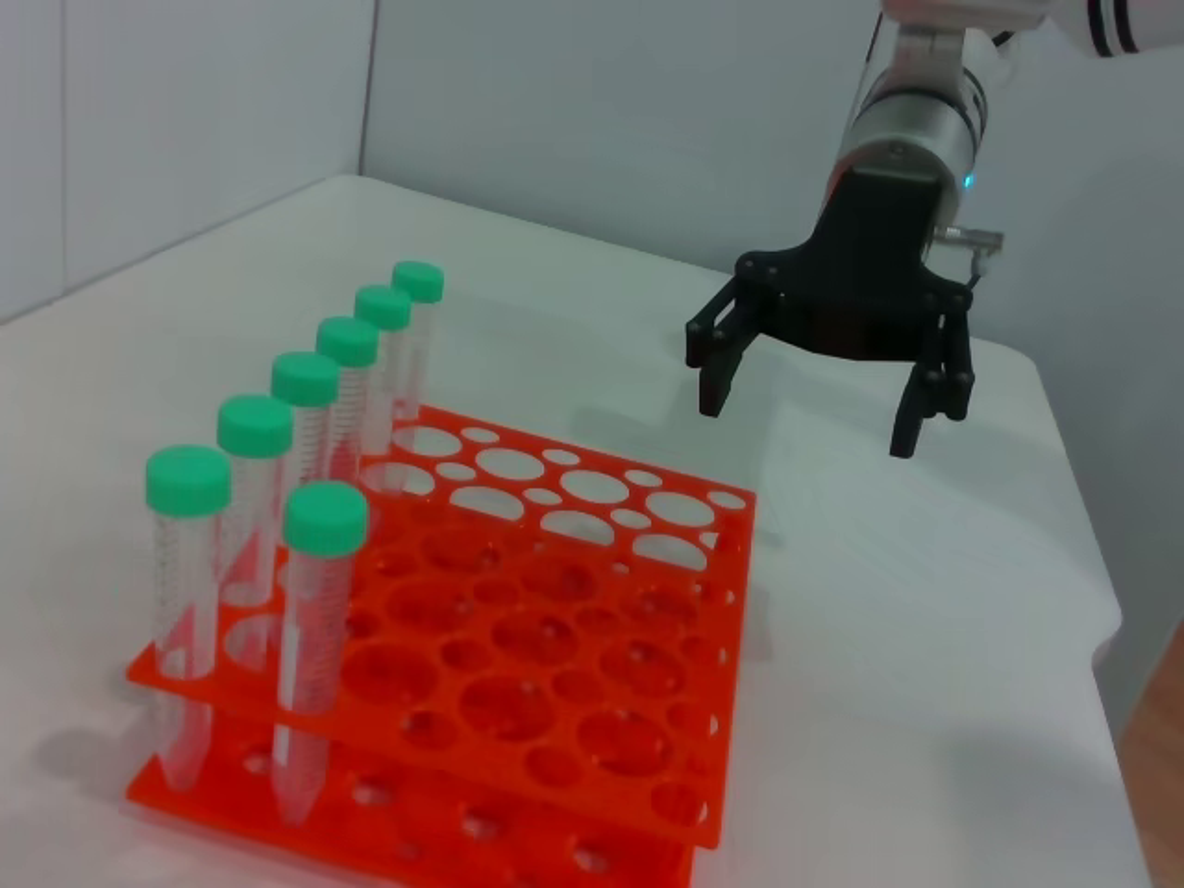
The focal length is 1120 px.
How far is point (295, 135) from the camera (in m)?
0.85
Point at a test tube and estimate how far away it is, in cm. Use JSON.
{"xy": [326, 518], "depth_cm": 28.6}
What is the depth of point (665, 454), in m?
0.62
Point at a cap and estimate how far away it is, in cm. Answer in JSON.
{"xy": [187, 480], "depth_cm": 28.8}
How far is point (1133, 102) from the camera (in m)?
0.86
